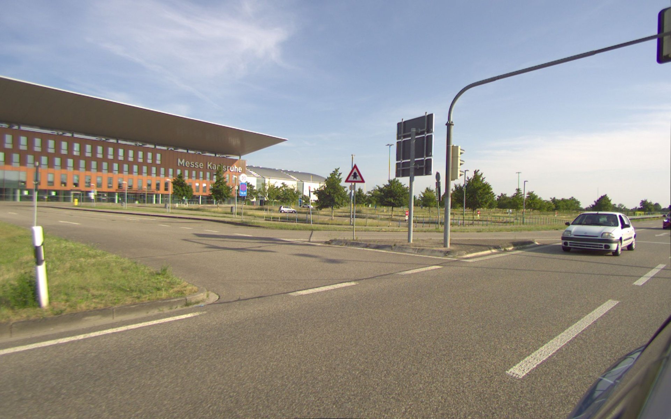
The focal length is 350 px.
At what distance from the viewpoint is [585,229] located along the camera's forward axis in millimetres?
11710

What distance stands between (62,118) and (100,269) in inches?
3740

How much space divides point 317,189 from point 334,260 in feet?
136

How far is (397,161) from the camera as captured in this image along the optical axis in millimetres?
14335

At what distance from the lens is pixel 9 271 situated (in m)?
7.40

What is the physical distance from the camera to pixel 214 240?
46.7ft

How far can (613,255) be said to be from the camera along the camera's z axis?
35.6ft

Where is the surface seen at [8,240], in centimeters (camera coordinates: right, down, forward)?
(-1124, 117, 1212)

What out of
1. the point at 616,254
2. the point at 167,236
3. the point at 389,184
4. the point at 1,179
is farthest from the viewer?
the point at 1,179

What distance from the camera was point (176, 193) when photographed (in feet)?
260

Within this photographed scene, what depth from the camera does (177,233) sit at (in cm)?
1694

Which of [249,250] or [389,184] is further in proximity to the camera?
[389,184]

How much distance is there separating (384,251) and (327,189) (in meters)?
38.1

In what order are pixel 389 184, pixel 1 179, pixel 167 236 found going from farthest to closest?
pixel 1 179 > pixel 389 184 > pixel 167 236

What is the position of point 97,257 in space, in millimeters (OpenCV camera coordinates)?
(-5546, 1183, 8249)

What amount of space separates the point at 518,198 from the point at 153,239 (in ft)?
271

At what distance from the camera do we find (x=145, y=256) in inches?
386

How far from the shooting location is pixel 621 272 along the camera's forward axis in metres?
7.90

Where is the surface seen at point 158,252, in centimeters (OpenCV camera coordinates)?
(-528, 138, 1060)

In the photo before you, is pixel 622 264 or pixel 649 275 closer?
pixel 649 275

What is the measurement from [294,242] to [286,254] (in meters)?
3.20

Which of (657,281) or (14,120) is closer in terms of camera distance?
(657,281)

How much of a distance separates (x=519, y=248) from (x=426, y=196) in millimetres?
66489
